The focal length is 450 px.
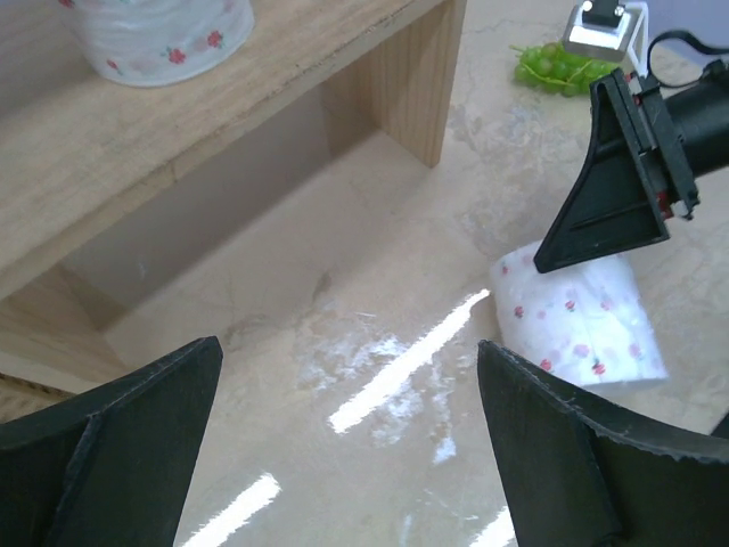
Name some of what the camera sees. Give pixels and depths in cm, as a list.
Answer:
- shelf [172,127]: 25.3 cm
- roll [581,320]: 31.6 cm

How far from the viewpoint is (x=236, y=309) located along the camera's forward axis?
17.12 inches

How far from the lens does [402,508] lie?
0.36 meters

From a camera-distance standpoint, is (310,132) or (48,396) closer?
(48,396)

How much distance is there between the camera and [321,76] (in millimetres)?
279

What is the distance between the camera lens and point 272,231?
470 mm

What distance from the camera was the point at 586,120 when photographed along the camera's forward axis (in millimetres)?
522

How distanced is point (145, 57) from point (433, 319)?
306 mm

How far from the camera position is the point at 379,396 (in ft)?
1.30

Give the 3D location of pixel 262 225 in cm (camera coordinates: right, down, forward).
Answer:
(-11.7, -5.6, 47.4)

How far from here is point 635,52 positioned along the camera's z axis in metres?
0.28

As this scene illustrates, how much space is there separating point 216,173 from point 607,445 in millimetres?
505

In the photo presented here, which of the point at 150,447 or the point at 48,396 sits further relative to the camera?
the point at 48,396

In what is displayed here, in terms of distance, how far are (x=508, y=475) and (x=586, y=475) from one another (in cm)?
4.4

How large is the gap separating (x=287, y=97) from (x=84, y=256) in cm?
33.0

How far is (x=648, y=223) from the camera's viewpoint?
264mm

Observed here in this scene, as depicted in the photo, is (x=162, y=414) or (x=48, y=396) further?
(x=48, y=396)

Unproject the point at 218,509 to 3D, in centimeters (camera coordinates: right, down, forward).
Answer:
(-12.7, 19.2, 36.3)
